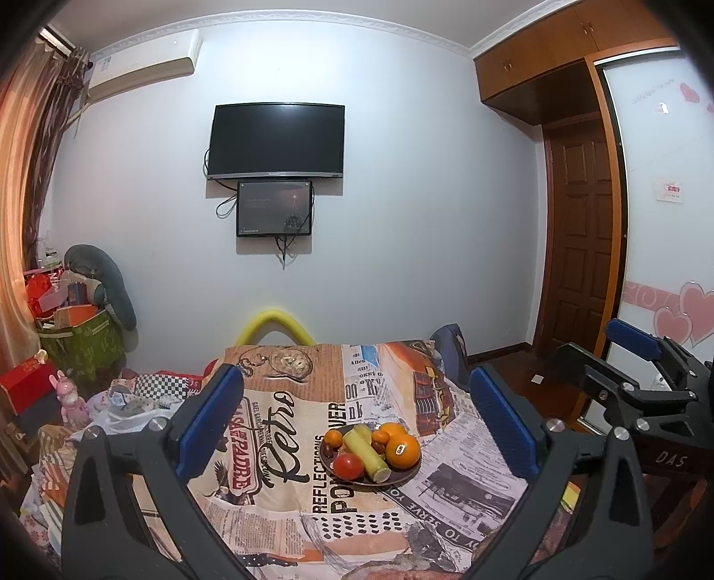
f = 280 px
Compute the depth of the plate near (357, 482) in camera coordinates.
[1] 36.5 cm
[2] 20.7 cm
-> [1]
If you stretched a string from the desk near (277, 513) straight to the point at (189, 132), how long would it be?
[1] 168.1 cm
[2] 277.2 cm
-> [1]
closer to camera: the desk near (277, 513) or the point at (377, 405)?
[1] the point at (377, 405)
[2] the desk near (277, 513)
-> [2]
